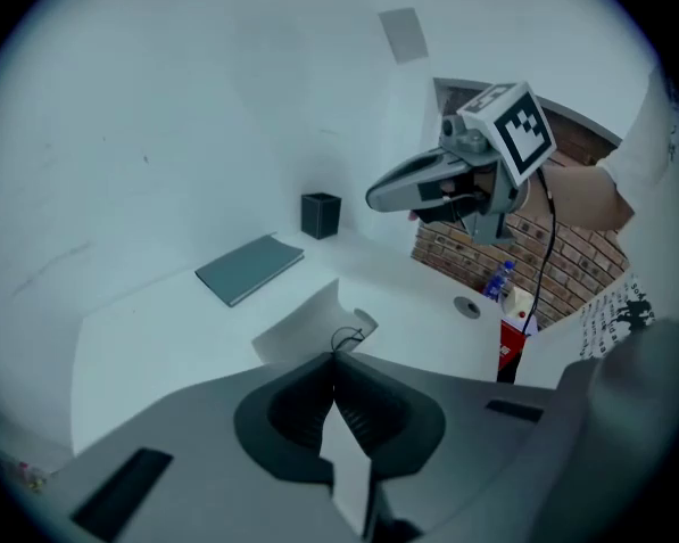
### Tell me the distance from the viewpoint to the surface at <289, 147>.
40.3 centimetres

### How much distance lies between the surface at <200, 344> and the surface at <297, 305>, point to point?
17.5 centimetres

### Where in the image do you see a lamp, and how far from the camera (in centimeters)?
Lamp not visible

### The case at <305, 325> is how far from the camera?
27.7 centimetres

